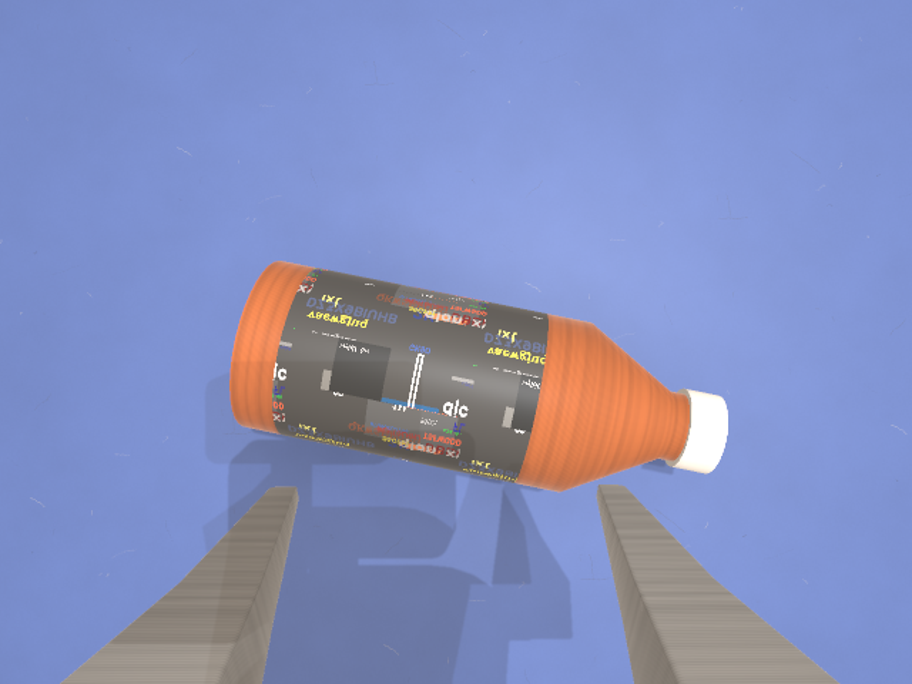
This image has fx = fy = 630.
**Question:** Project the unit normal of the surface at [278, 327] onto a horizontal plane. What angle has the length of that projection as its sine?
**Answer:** 13°.

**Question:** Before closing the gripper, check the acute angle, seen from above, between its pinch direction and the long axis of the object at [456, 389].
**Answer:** 12°.

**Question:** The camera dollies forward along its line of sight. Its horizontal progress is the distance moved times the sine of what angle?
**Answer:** 3°.

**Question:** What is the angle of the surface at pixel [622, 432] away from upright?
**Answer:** 58°.

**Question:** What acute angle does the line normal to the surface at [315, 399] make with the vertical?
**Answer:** 27°.

